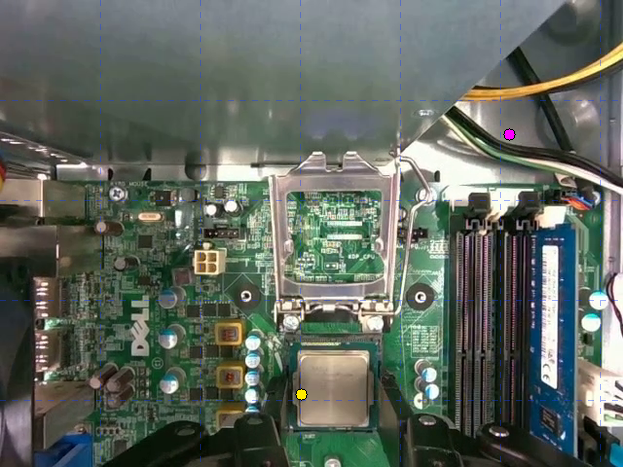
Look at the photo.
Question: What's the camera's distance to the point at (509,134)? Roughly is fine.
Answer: It's about 18 centimetres away.

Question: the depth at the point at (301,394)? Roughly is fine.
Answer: Approximately 16 centimetres.

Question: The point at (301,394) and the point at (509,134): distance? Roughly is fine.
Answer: roughly 15 centimetres

